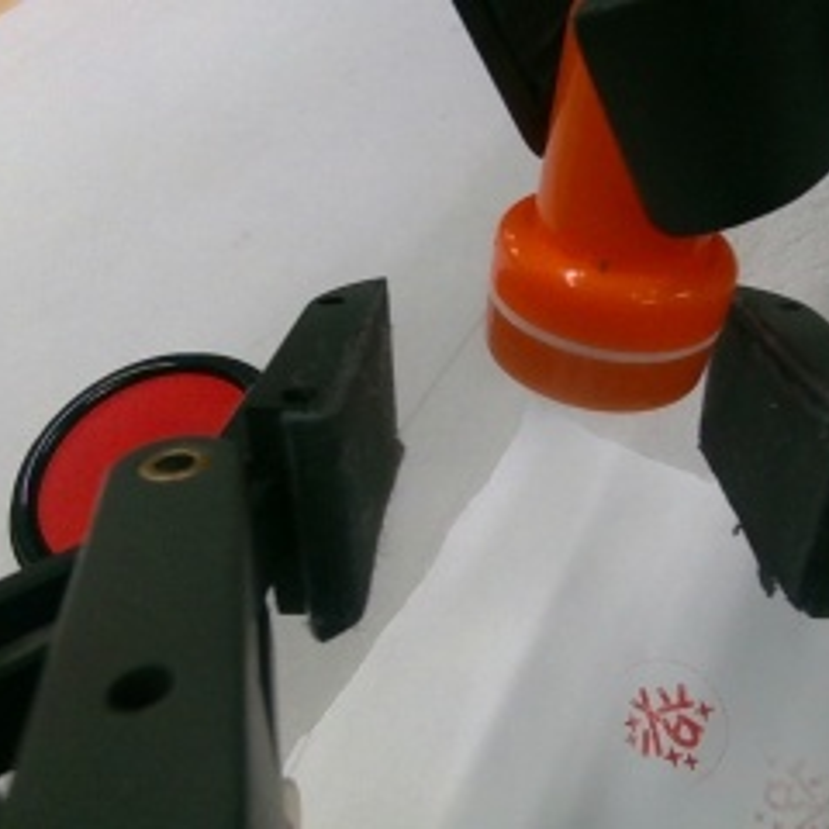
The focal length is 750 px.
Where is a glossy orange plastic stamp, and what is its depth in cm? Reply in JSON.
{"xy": [609, 291], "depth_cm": 7.5}
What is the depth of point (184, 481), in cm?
7.2
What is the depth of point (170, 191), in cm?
25.6
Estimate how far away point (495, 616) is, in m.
0.162
